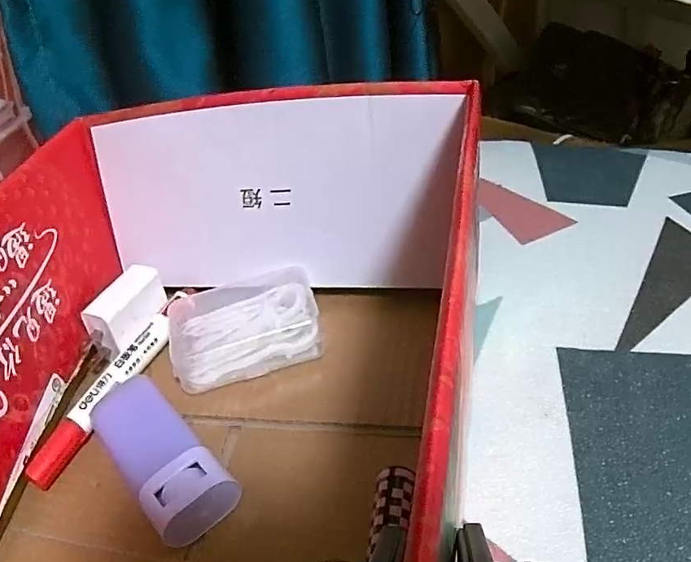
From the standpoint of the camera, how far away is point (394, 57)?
0.691 m

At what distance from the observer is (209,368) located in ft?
1.014

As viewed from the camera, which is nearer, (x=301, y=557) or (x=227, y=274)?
(x=301, y=557)

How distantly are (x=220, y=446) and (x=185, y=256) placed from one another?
0.127 m

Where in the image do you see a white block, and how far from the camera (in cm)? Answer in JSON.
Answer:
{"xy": [121, 308], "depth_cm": 32.0}

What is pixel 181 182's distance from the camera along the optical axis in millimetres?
333

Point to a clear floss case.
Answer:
(247, 335)

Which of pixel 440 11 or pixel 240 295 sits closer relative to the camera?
pixel 240 295

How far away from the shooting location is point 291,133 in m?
0.307

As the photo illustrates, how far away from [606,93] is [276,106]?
70.8 cm

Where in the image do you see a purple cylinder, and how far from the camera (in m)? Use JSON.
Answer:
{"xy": [165, 463], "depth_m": 0.248}

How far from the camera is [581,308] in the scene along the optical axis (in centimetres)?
33.2

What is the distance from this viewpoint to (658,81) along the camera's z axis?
83.9 cm

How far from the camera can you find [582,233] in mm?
393

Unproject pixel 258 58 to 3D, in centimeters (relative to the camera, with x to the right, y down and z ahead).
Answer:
(-8.9, -21.9, 56.5)

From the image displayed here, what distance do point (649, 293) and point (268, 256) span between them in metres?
0.227

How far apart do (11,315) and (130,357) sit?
0.241 feet

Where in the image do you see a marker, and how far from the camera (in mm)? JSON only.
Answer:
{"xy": [80, 414], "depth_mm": 291}

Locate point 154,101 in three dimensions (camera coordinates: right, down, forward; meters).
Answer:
(-0.193, -0.183, 0.571)

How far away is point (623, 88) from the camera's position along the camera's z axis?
0.835 metres
